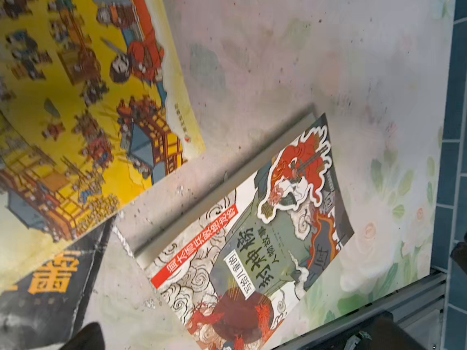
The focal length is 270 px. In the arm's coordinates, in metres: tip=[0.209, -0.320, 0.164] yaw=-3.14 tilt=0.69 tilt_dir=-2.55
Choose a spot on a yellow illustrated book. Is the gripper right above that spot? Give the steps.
Yellow illustrated book: pixel (46, 54)
Spot straight below the gripper: (131, 217)
Offset right in the image ≈ -0.049 m
Offset up in the image ≈ 0.103 m
Image right, in the arm's axes = (cos(yaw), sin(yaw)) = (cos(-3.14), sin(-3.14)) = (-1.000, -0.002)
Image up, in the arm's axes = (-sin(yaw), cos(yaw)) = (0.002, -1.000)
Move = offset right · image right + offset up · image up = -0.049 · (-1.000, -0.002) + 0.103 · (0.002, -1.000) = (0.049, -0.103) m
Goal = tip + move = (0.209, -0.320) + (0.049, -0.103) = (0.258, -0.423) m
Length of the move = √(0.049² + (-0.103)²) = 0.114 m
Lined up (within 0.02 m)? 0.114 ≥ 0.02, so no
